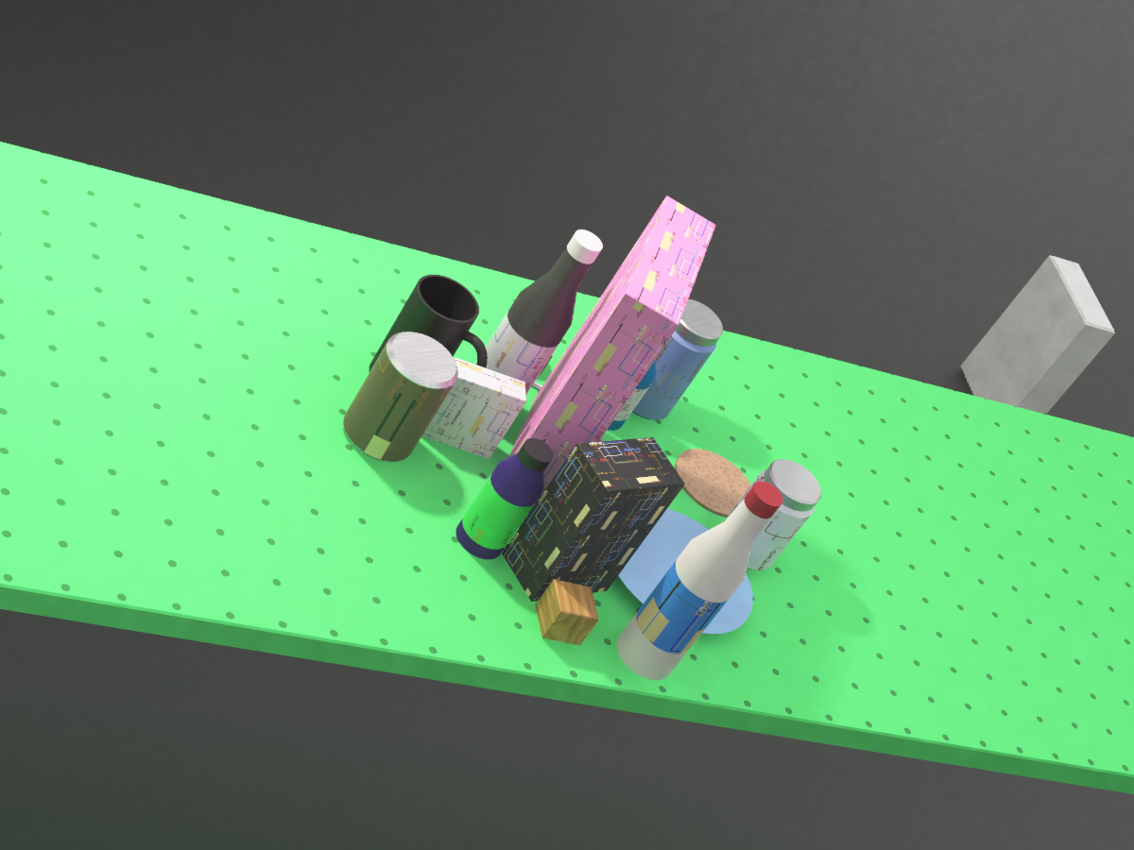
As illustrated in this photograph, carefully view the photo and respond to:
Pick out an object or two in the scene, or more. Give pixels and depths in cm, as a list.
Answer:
- block (566, 612): 202.5 cm
- box (620, 335): 201.3 cm

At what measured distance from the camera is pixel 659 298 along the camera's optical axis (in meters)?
2.007

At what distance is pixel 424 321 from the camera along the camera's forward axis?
2134 millimetres

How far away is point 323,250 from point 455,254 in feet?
4.015

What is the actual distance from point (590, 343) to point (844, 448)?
56.2 centimetres

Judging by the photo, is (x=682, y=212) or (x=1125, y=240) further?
(x=1125, y=240)

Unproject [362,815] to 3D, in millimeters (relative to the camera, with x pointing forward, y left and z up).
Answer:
(2611, 241, -461)

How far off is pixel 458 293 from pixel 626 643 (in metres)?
0.388

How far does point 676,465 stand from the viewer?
2.333 meters

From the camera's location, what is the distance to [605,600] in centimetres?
212.7

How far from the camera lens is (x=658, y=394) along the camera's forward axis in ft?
7.686

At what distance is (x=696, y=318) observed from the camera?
7.589 ft

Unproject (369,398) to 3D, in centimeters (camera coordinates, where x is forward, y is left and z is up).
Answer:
(208.1, 18.5, 2.5)

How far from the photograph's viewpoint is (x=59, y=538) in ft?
6.064

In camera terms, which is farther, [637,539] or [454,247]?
[454,247]

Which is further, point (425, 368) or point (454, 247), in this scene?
point (454, 247)

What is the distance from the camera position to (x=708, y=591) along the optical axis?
78.81 inches

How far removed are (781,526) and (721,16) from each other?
101.33 inches
